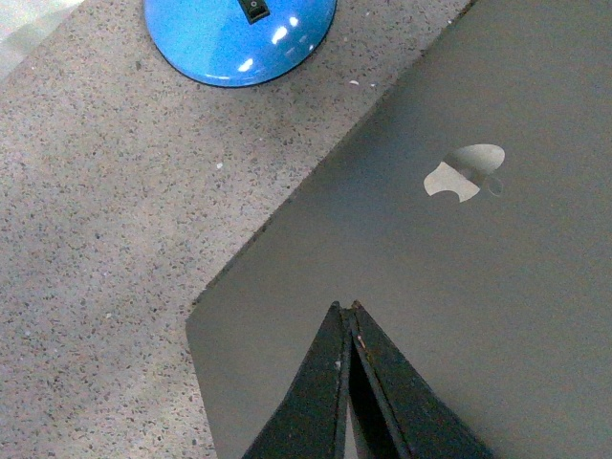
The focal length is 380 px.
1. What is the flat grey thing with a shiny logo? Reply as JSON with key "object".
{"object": "laptop"}
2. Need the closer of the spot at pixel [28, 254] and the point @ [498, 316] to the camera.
point @ [498, 316]
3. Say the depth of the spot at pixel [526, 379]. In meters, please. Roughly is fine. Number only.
0.20
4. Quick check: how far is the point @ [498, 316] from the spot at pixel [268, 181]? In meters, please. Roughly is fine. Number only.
0.16
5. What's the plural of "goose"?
Geese
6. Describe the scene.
A closed grey laptop with a shiny apple logo lies on a speckled stone-like surface. Beyond it is a glossy blue rounded object with a small black piece on it. Dark gripper fingers reach in from the bottom edge.
